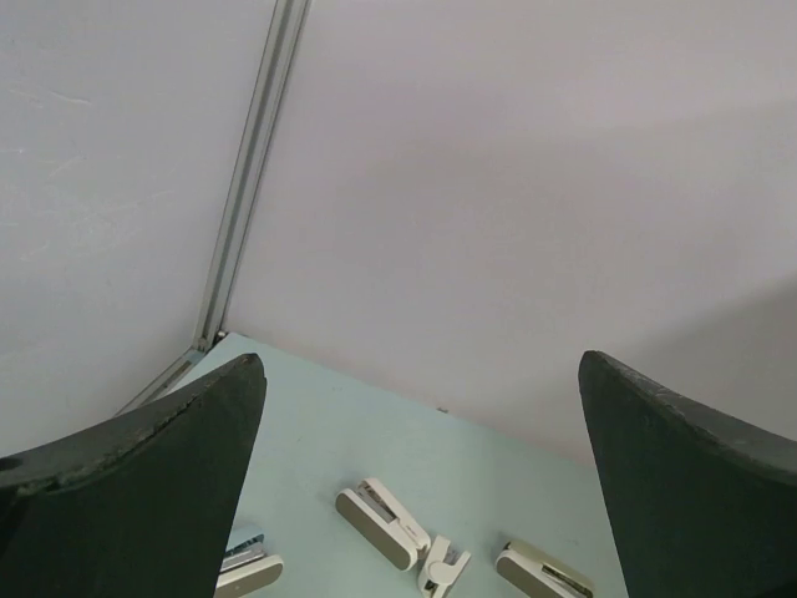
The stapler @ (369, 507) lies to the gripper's left.
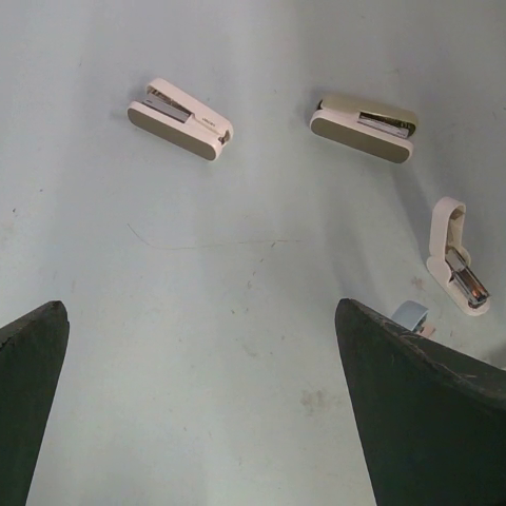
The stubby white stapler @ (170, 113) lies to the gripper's left.
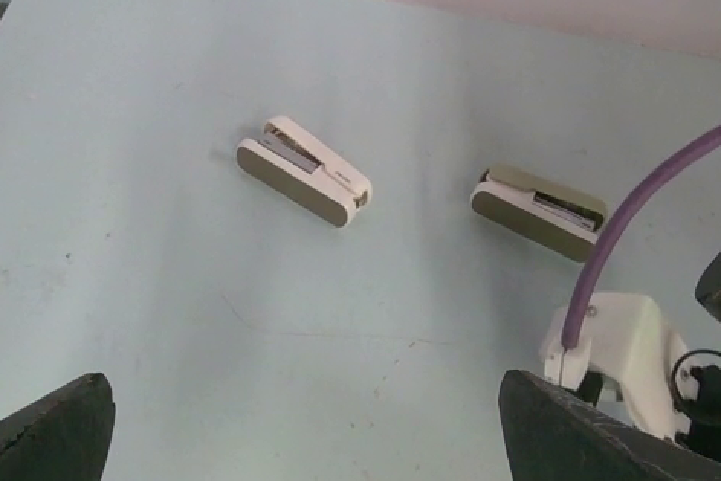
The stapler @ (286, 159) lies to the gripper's left.
